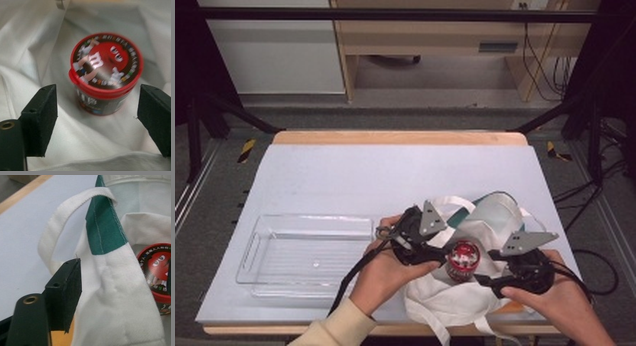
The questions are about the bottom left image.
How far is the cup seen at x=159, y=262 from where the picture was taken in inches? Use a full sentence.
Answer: The distance between the lens and the cup seen at x=159, y=262 is 5.9 inches.
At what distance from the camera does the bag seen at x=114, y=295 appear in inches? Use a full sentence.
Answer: From where the picture was taken, the bag seen at x=114, y=295 is about 4.6 inches away.
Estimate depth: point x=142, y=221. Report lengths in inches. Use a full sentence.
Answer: The camera depth at point x=142, y=221 is 8.0 inches.
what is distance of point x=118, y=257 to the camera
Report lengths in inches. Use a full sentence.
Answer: The camera sees point x=118, y=257 at a depth of 4.8 inches.
